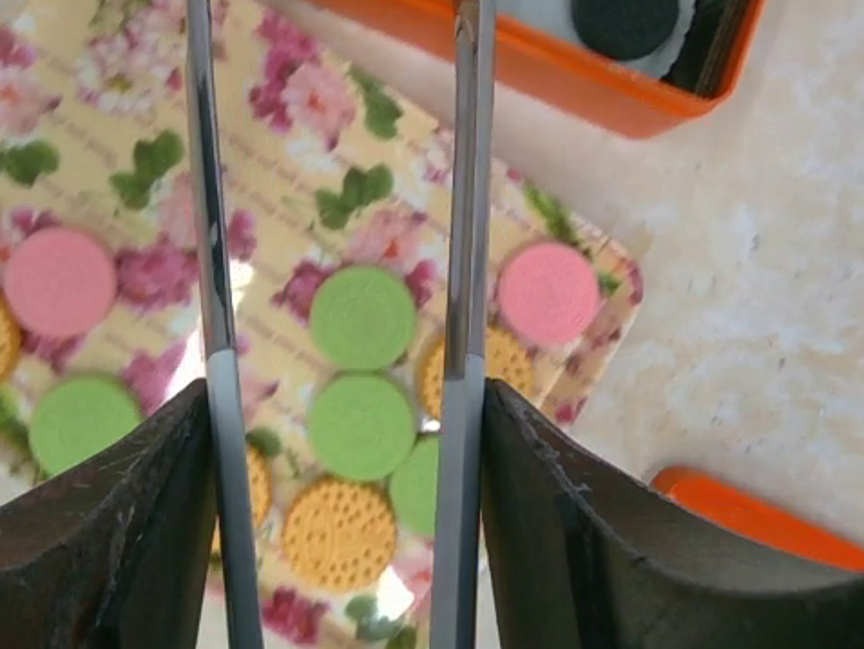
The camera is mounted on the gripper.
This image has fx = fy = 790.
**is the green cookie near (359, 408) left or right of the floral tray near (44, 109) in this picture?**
right

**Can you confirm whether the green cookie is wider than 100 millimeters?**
Nope

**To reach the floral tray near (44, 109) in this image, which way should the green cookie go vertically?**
up

